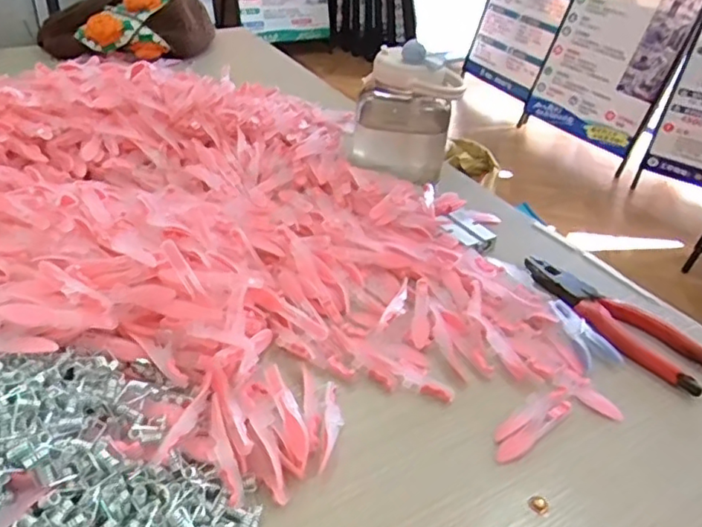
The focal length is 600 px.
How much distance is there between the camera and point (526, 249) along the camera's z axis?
0.633 metres

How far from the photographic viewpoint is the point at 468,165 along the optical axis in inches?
71.22

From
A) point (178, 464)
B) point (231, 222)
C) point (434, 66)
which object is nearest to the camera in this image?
point (178, 464)

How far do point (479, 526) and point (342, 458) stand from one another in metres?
0.094

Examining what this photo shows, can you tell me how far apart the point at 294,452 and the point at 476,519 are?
0.120 m

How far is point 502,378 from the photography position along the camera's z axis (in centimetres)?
46.0

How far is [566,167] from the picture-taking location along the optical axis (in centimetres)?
275.9

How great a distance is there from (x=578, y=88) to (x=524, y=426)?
257.5 centimetres

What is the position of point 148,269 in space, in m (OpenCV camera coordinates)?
(-0.156, 0.004, 0.457)

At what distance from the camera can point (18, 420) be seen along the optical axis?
35.6 centimetres

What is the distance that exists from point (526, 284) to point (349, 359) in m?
0.195

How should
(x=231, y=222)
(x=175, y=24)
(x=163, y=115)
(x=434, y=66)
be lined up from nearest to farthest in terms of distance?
(x=231, y=222) < (x=434, y=66) < (x=163, y=115) < (x=175, y=24)

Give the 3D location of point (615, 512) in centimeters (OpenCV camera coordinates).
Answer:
(16.7, 15.7, 37.8)

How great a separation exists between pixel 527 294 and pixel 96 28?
2.825 ft

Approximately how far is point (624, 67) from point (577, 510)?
8.552ft

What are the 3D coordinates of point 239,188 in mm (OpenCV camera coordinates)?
(-119, -80, 637)

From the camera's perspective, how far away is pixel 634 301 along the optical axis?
55.7 centimetres

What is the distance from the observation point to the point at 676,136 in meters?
2.366

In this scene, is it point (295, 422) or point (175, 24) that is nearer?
point (295, 422)

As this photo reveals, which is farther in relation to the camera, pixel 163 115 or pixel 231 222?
pixel 163 115

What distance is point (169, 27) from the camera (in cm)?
102.0

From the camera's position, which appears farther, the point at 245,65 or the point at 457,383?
the point at 245,65

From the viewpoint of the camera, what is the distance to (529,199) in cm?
230.4
